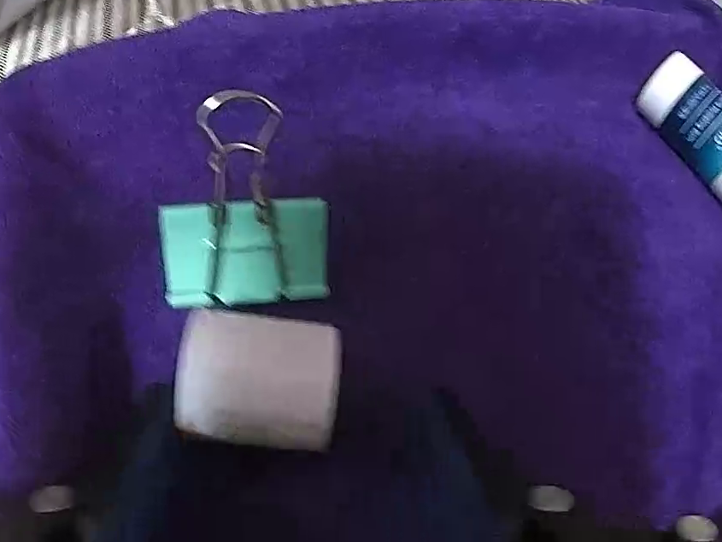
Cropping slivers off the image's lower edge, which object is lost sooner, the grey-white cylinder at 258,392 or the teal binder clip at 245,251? The grey-white cylinder.
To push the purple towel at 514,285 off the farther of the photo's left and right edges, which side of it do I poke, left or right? Right.
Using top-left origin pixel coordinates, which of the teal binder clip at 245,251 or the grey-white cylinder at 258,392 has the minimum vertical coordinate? The teal binder clip.
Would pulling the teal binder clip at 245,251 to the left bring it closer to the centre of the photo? No.
